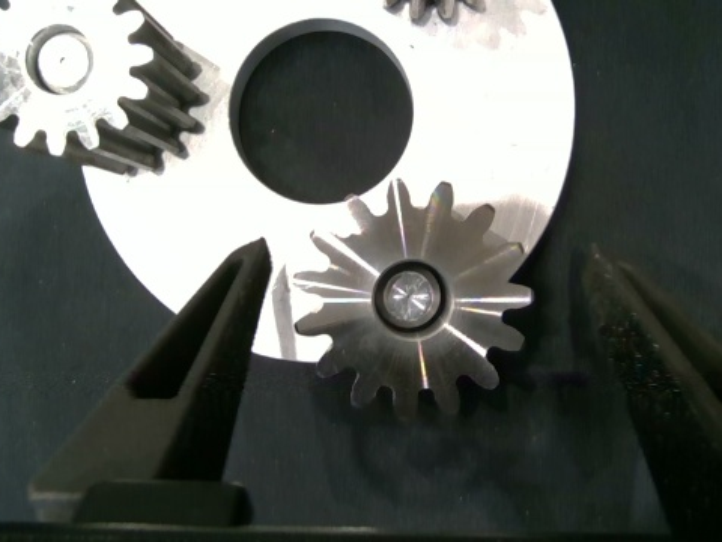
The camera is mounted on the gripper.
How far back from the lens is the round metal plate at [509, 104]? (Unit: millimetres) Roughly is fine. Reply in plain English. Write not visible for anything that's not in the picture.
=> Looks like 130 millimetres.
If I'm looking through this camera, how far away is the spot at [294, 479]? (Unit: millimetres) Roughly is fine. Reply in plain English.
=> 145 millimetres from the camera.
